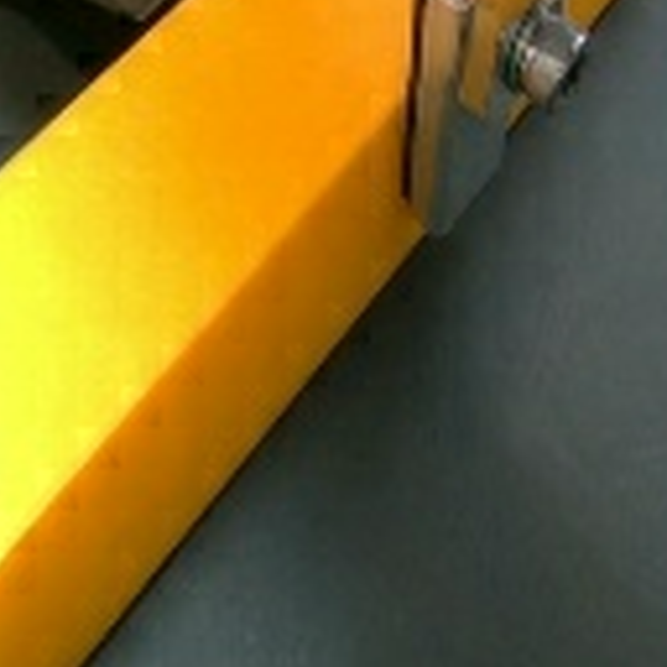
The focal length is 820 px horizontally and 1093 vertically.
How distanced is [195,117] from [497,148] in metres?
0.05

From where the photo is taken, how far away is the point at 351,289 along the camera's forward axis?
0.446 ft

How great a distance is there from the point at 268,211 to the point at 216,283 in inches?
0.44

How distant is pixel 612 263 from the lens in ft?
0.51

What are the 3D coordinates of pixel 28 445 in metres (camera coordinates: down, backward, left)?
(0.011, -0.102, 0.038)

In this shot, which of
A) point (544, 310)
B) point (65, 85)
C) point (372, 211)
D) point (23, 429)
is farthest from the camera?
point (65, 85)

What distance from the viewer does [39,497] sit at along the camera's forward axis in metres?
0.10

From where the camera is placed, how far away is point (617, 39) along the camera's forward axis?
7.00 inches

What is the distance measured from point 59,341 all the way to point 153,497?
0.072 feet

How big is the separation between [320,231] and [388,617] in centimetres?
4.8

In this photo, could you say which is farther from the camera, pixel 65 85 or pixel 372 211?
pixel 65 85

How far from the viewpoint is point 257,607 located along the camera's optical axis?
0.435ft

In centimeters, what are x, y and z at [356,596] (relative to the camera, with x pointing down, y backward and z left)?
(3.1, -13.3, -0.4)

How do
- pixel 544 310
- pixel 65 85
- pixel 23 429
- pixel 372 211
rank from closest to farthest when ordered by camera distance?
pixel 23 429, pixel 372 211, pixel 544 310, pixel 65 85

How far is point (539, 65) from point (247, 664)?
0.08 meters

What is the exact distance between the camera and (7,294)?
0.11 meters

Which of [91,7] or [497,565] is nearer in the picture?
[497,565]

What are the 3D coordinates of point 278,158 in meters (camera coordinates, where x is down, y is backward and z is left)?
(-0.019, -0.118, 0.008)

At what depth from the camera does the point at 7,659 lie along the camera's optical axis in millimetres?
109

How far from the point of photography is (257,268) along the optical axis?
0.11 m

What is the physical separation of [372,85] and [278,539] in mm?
58

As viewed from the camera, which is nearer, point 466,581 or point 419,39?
point 419,39

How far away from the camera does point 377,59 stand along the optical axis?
12.5 centimetres
